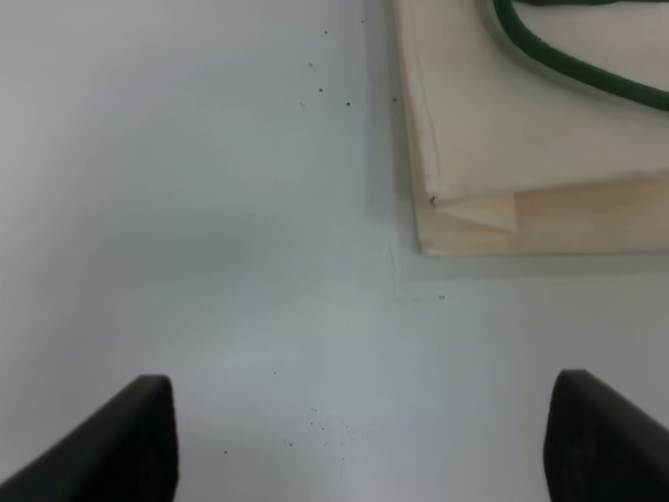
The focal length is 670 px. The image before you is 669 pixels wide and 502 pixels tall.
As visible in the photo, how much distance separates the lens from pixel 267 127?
1.532ft

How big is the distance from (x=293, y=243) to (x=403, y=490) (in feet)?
0.522

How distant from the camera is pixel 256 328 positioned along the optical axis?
1.268 feet

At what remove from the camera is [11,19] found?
52.2 centimetres

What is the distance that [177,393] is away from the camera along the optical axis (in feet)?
1.197

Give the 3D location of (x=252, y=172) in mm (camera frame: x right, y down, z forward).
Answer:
(-54, -52, 446)

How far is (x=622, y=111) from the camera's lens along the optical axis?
0.447 m

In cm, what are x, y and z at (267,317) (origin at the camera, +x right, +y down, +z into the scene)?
(-3.9, 3.9, 39.0)

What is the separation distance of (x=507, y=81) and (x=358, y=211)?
0.477 ft

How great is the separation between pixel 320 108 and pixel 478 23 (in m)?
0.145

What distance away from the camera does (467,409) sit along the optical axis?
363mm

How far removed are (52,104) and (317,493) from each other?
324mm

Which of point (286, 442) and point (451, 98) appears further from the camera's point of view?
point (451, 98)

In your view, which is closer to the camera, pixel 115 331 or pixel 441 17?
pixel 115 331

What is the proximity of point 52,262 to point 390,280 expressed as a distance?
0.204 m

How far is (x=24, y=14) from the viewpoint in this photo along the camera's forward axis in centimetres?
52.5

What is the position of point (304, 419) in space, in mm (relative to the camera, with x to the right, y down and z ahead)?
(-16, 90, 359)

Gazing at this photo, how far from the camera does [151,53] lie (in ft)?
1.656

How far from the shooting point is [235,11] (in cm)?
53.2

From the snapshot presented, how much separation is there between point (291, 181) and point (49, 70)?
0.674 feet

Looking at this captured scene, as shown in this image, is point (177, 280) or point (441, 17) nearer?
point (177, 280)
